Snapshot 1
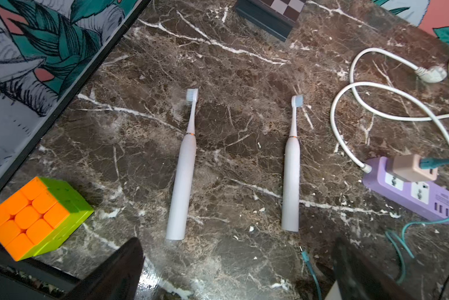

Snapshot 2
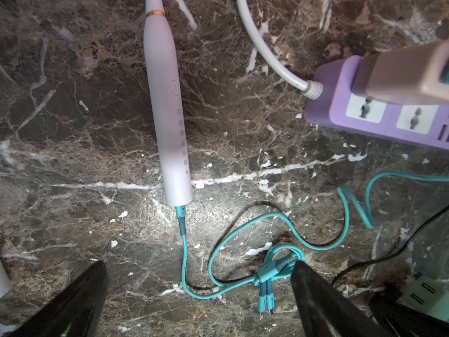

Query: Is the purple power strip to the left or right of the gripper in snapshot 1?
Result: right
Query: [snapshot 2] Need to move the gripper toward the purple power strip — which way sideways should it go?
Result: right
